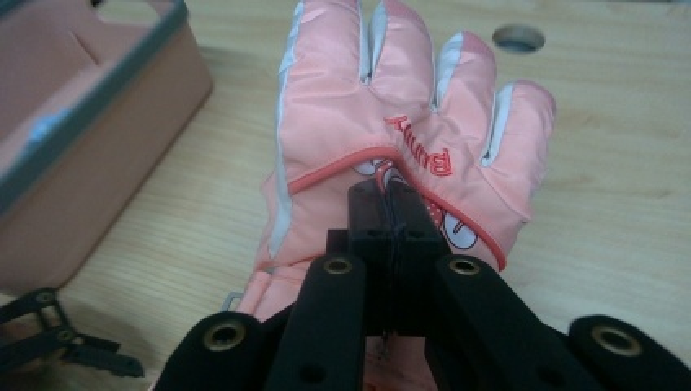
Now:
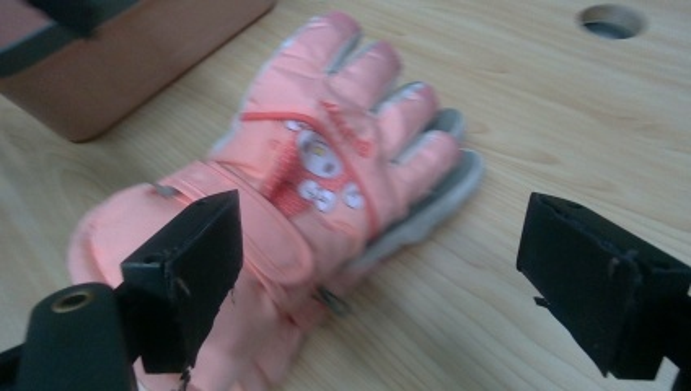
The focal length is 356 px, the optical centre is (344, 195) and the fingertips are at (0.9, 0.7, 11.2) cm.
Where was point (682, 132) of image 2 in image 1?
[613, 118]
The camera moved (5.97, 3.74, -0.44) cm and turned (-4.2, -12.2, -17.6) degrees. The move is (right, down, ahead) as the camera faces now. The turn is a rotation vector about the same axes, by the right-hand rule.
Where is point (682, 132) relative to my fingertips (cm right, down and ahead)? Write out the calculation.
In image 1: (613, 118)
Lens distortion: small
With the camera's turn undone = (613, 118) rotated by (4.2, 12.2, 17.6) degrees = (780, 189)
Disparity in x = 780 - 682 = 98 px
Pixels from centre = 780 - 344 = 436 px
Depth = (focal length * move right - pixels from centre * move ahead) / disparity = (356 * 5.97 - 436 * (-0.44)) / 98 = (2125.32 - (-191.84)) / 98 = 2317.16 / 98 = 23.6 cm
Right of the camera ~ 22.6 cm
Down from the camera ~ -4.2 cm
Offset = (right, down, depth) - fingertips = (22.6, -4.2, 23.6) - (0.9, 0.7, 11.2) = (21.7, -4.9, 12.4) cm
Would the fingertips close on that exact spot? no
